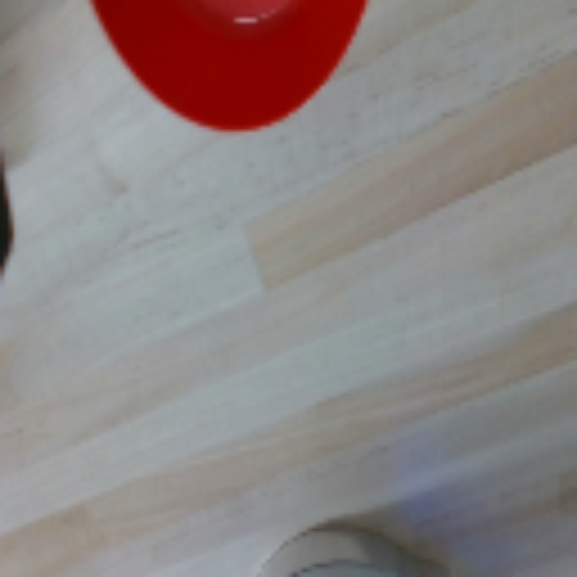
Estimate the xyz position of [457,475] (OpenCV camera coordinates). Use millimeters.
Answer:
(113, 95, 376)

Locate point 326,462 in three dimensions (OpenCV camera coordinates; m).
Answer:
(0.025, 0.088, 0.373)

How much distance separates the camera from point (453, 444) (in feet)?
1.193

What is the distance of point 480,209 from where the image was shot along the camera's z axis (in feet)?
0.960

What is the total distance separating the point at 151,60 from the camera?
234 mm

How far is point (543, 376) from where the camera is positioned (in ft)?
1.111

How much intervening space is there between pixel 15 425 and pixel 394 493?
0.253m

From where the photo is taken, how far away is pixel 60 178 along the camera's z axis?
289 mm

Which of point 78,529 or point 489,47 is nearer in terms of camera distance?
point 489,47

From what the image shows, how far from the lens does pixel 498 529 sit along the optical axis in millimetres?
397

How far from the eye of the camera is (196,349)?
335mm

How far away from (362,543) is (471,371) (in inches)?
4.76

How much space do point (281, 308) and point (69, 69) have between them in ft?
0.469

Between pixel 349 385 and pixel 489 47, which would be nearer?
pixel 489 47

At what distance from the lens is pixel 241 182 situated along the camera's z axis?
0.288m

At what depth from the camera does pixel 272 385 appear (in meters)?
0.345

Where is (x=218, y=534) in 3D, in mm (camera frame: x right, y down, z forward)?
(-51, 134, 405)

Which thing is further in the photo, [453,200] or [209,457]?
[209,457]

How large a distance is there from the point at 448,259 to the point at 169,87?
6.42 inches

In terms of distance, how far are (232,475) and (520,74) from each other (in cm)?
25.3

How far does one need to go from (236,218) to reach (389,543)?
21.7 cm
